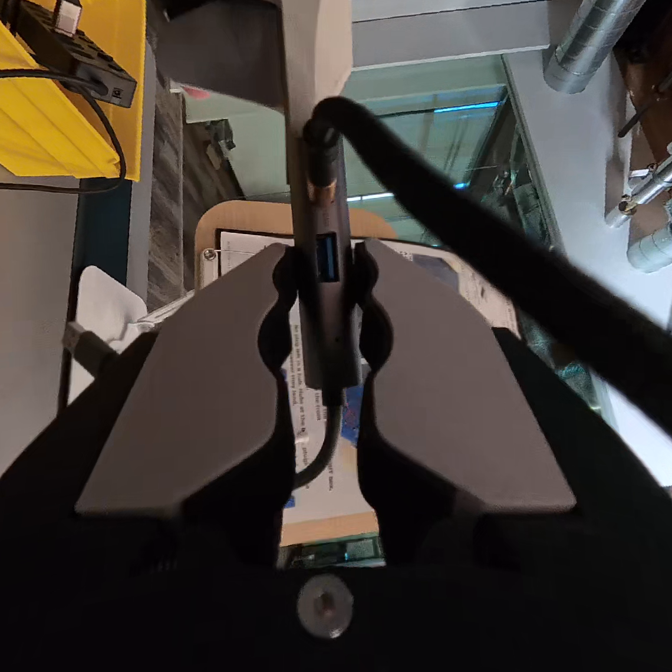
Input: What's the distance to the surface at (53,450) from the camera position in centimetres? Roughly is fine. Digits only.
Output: 7
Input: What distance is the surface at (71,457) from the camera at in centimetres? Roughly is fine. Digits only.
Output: 7
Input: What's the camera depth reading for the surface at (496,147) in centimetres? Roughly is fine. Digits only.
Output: 478
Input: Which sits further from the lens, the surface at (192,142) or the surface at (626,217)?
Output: surface at (192,142)
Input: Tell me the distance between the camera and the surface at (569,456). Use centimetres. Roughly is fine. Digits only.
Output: 7
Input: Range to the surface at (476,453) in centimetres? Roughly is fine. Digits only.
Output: 7
